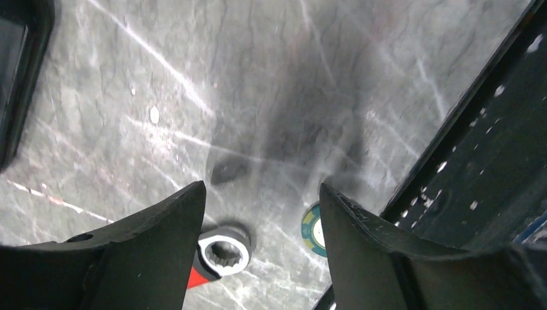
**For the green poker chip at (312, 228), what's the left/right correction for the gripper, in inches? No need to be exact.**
right 1 inch

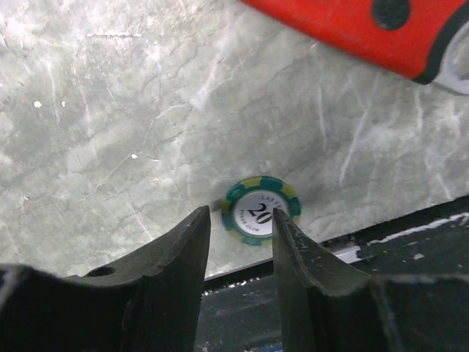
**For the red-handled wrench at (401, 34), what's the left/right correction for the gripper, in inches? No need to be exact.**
right 2 inches

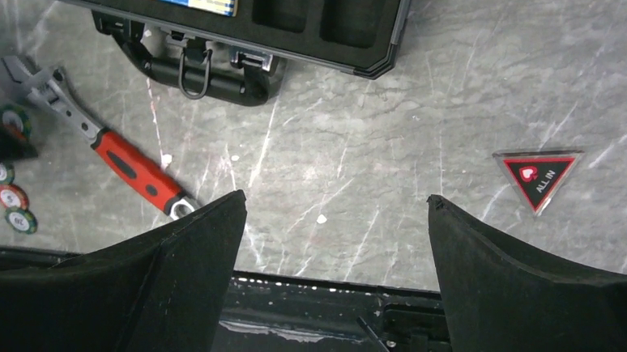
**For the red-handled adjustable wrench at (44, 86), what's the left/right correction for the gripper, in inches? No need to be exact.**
left 12 inches

